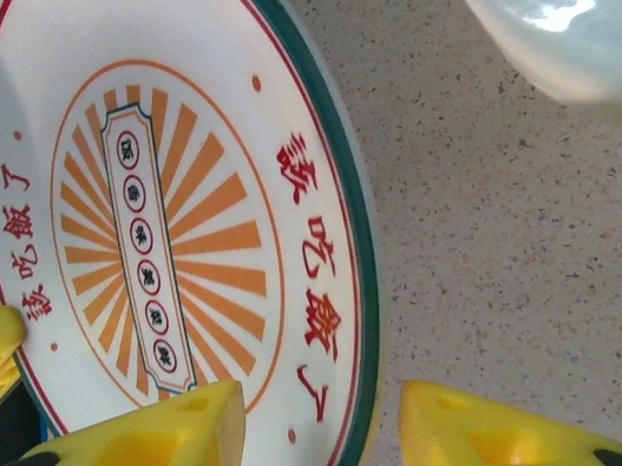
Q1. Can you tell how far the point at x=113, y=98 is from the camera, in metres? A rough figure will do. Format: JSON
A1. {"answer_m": 0.13}

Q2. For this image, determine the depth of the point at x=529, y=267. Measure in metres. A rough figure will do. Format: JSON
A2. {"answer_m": 0.22}

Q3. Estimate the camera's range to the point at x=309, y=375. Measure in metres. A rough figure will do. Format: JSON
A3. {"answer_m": 0.10}

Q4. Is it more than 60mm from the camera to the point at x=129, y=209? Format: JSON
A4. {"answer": true}

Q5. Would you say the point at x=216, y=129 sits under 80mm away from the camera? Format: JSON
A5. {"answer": false}

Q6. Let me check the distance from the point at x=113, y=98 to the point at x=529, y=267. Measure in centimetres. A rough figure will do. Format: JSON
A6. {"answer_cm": 19}

